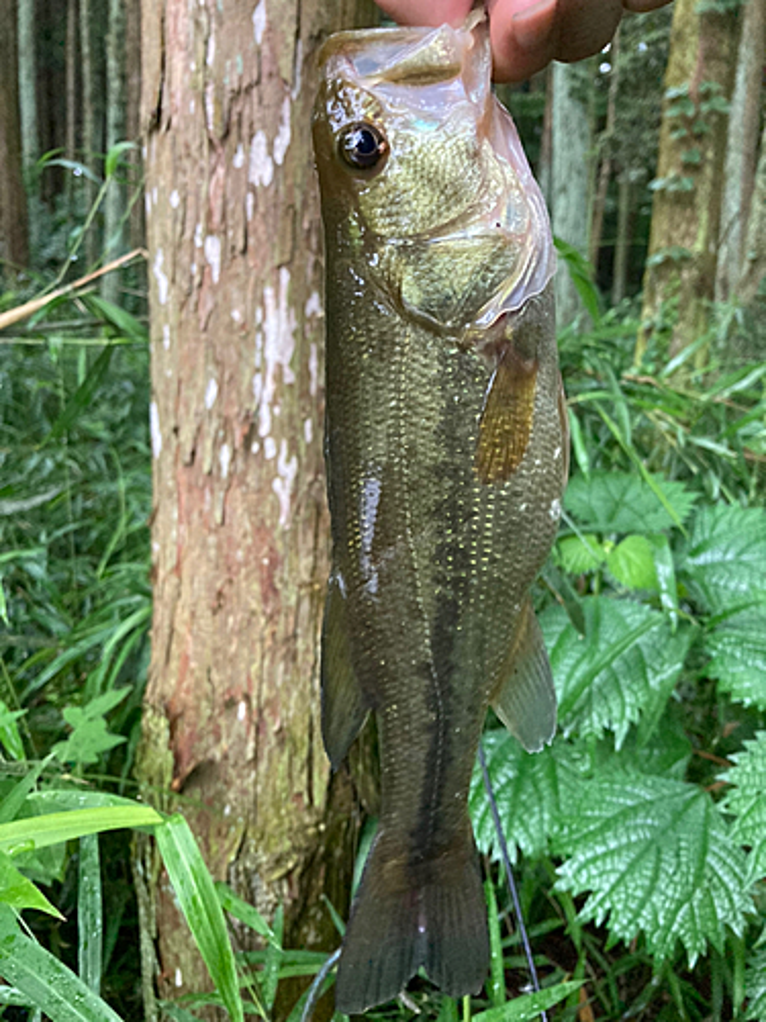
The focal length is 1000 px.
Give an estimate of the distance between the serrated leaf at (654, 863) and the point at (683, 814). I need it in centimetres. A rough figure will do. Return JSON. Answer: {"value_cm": 3}
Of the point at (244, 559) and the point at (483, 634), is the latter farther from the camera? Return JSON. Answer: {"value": false}
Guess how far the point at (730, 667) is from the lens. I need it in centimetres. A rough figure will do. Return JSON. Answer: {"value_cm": 45}
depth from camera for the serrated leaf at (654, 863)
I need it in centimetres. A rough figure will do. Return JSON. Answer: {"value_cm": 43}
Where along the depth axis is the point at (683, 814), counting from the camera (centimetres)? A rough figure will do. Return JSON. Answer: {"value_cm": 45}
